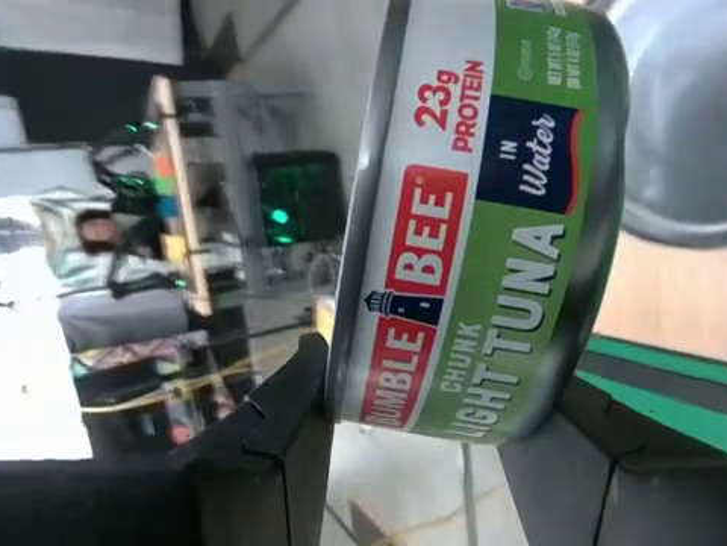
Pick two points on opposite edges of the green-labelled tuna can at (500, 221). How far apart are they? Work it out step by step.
Real size ≈ 3.5 cm
Endpoints: (375, 196), (613, 244)
Apparent size = √((613 − 375)² + (244 − 196)²) = 243 px
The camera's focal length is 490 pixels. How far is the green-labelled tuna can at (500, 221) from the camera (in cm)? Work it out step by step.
Distance = focal length × real size ÷ apparent size = 490 × 3.5 ÷ 243 = 7.1 cm
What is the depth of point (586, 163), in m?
0.070
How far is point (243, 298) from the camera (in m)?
3.001
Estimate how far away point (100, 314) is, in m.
3.139
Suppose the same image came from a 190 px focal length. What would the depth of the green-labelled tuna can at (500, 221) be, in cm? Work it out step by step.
Distance = focal length × real size ÷ apparent size = 190 × 3.5 ÷ 243 = 2.7 cm
